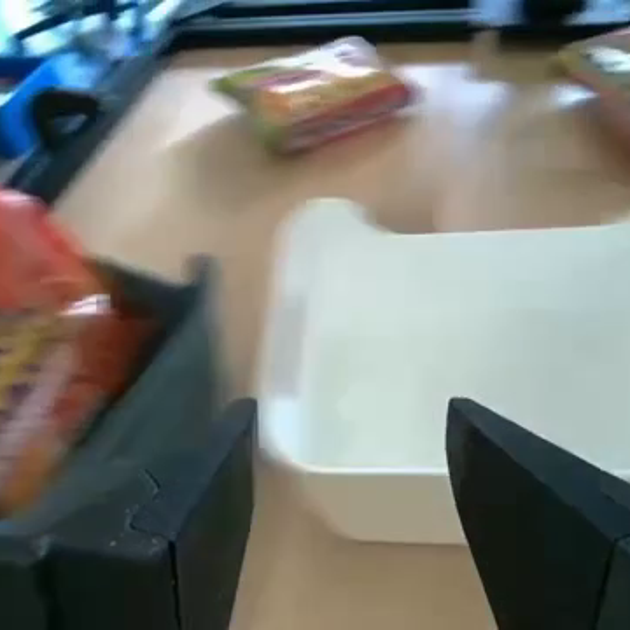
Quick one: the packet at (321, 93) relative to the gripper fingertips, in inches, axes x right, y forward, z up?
(0.3, 12.4, 7.5)

